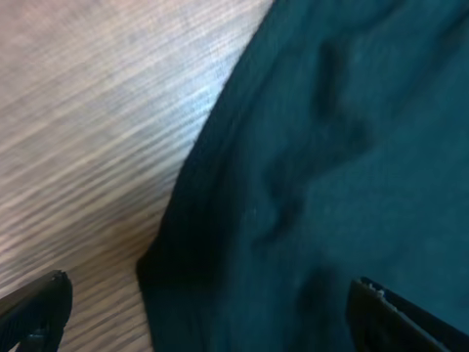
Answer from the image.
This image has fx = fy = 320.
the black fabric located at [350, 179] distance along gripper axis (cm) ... 5.1
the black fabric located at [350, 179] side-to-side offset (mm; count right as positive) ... +61
